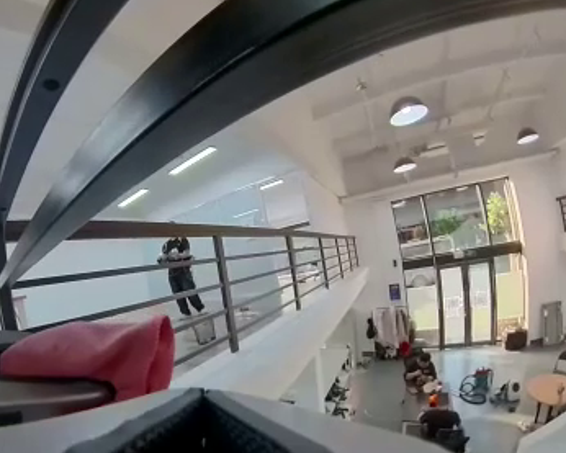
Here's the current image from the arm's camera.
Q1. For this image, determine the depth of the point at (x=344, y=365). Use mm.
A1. approximately 3928 mm

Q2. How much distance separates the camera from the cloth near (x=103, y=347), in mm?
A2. approximately 113 mm

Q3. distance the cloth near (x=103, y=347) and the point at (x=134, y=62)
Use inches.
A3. approximately 74.4 in

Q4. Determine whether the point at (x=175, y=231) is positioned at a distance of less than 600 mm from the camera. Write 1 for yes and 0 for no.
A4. 0

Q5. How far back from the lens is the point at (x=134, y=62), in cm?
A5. approximately 133.5 cm

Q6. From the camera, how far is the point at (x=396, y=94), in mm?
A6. approximately 4215 mm

